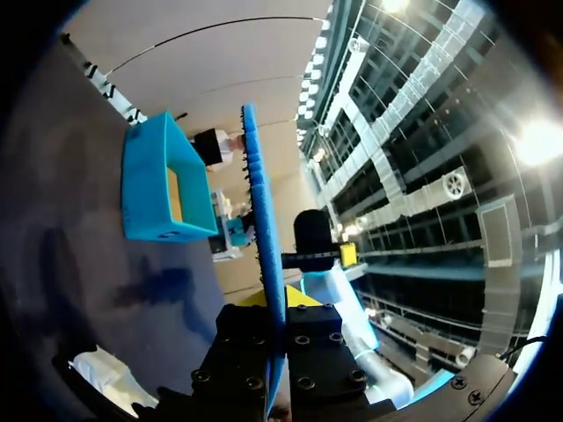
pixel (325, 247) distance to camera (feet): 1.0
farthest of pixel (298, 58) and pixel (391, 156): pixel (391, 156)
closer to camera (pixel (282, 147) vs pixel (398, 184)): pixel (282, 147)
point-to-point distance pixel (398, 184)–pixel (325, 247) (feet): 15.8
